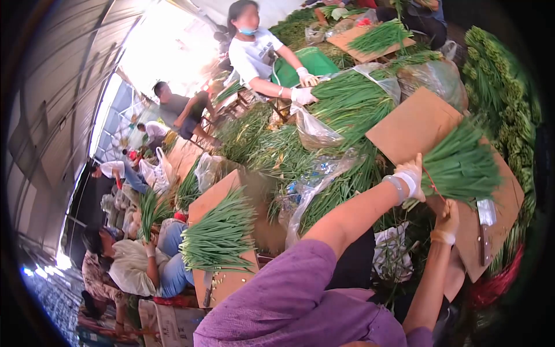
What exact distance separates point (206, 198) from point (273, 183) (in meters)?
0.460

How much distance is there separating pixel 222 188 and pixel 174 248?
0.630 meters

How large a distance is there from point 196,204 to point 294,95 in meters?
0.810

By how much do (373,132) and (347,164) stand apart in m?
0.245

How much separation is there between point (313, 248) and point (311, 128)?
606 millimetres

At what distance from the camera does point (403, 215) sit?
0.614 m

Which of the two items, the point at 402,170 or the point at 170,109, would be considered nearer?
the point at 402,170

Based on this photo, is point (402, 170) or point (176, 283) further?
point (176, 283)

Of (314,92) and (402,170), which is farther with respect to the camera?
(314,92)

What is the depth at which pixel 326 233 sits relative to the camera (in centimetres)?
28.2

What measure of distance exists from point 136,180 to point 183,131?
144.5 cm

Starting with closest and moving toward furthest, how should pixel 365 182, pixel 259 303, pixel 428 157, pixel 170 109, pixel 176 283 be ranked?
pixel 259 303 < pixel 428 157 < pixel 365 182 < pixel 176 283 < pixel 170 109

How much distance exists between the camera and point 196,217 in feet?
2.977

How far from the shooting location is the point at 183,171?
2.201 metres

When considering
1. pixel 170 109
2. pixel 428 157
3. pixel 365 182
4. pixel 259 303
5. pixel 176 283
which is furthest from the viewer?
pixel 170 109

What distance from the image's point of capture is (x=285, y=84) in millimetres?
1089

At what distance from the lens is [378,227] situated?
62.3 centimetres

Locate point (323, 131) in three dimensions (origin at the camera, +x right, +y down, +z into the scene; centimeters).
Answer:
(19.8, -16.0, 73.8)

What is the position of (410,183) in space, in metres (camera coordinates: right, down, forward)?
(0.307, 0.035, 0.325)

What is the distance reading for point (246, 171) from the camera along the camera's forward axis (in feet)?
4.610

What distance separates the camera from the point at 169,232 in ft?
3.325

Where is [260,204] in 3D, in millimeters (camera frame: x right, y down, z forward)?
(-118, 250, 1207)

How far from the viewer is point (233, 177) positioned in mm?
868
